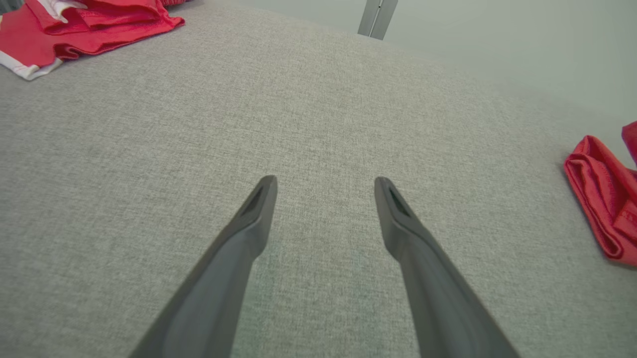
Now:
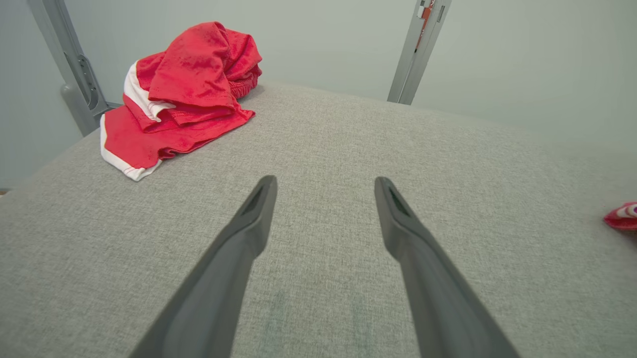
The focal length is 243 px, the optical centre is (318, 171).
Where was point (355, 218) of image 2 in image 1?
[280, 125]
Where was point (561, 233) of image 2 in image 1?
[494, 154]
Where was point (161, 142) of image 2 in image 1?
[61, 40]
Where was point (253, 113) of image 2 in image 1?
[181, 21]
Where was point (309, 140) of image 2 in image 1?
[245, 52]
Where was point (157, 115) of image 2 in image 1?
[62, 14]
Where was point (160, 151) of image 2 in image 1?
[57, 48]
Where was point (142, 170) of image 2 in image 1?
[35, 68]
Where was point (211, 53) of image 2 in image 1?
out of view
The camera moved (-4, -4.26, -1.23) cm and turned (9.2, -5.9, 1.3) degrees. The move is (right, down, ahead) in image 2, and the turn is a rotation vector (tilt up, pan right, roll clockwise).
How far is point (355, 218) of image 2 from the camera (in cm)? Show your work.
In image 1: (280, 125)
Lens distortion: small
Without the rotation = (280, 125) rotated by (-9.2, 5.9, -1.3) degrees = (305, 165)
Shift in y = 165 - 218 = -53 px
Pixels from centre = 165 - 171 = -6 px
Depth = (focal length * move down - pixels from centre * move ahead) / shift = (243 * (-4.26) - (-6) * (-1.23)) / (-53) = (-1035.18 - 7.38) / (-53) = -1042.56 / (-53) = 19.7 cm
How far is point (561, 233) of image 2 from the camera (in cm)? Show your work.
In image 1: (494, 154)
Lens distortion: too large to triangulate
Depth: about 21.0 cm
